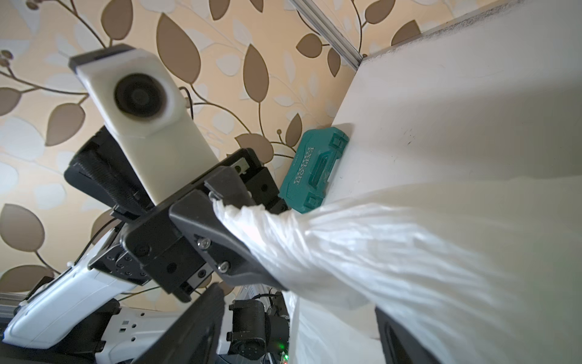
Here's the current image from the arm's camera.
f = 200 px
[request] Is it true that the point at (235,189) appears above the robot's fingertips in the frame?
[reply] yes
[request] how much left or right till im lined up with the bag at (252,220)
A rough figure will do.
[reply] 0.02 m to the left
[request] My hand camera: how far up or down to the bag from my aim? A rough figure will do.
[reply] 0.04 m up
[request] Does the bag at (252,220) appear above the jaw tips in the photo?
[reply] yes
